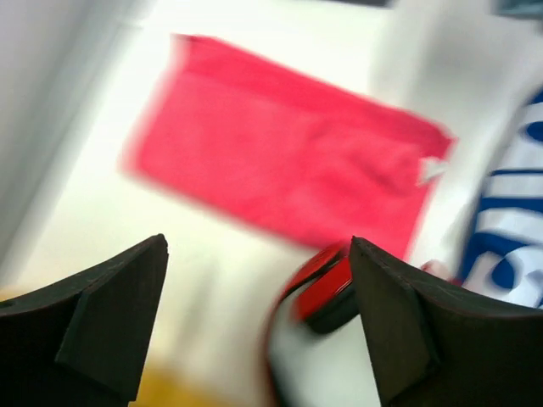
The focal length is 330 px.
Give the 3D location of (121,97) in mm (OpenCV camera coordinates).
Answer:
(-179, -125, 387)

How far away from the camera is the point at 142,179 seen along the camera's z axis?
14.54 inches

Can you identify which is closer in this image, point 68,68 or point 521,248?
point 521,248

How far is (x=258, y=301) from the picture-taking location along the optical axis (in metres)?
0.34

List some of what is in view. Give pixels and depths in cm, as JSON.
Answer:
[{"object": "red headphones", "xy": [327, 284], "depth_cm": 26.6}]

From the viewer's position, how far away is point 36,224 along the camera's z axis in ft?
1.24

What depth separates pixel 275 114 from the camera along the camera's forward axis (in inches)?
13.60

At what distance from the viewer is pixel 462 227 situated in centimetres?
32.6

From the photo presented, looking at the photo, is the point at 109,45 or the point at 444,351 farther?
the point at 109,45

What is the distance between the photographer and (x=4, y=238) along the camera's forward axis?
0.38 m

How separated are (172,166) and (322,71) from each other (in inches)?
7.61

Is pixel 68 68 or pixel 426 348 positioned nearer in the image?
pixel 426 348

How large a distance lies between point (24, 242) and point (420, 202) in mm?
434

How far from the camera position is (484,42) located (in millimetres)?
346

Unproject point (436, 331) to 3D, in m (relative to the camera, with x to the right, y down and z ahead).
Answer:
(0.036, 0.029, 0.074)

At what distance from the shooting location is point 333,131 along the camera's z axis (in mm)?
334

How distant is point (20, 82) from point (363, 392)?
18.61 inches

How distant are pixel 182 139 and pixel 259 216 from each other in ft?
0.39
